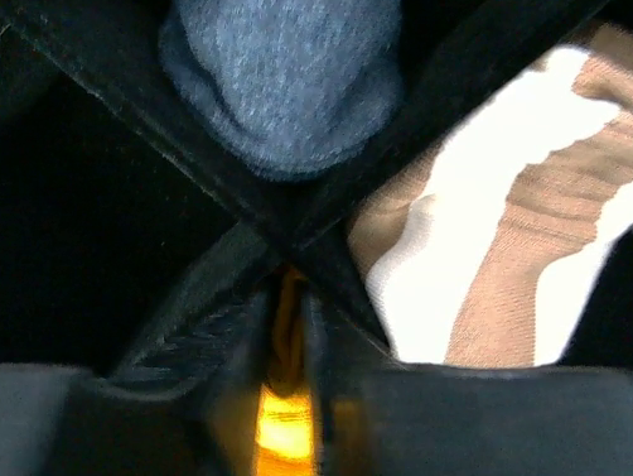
### Distance of the mustard-orange sock located at (285,447) from the lens, in cm? No need to be exact. Return JSON.
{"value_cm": 15}

### Report the depth value at pixel (73,147). Give it in cm. No need to be exact. Return JSON.
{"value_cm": 16}

### Give me the depth of pixel (396,38). Give it in cm. No need to be exact. Return JSON.
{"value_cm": 12}

### Is pixel (105,229) at a shallower depth than pixel (32,63)? Return JSON.
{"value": false}

### Check which of pixel (160,461) and pixel (266,10) is farther from the camera. Return JSON.
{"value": "pixel (266,10)"}

### Distance of pixel (124,287) from the lens, in cm? No need to be exact. Return JSON.
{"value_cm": 18}

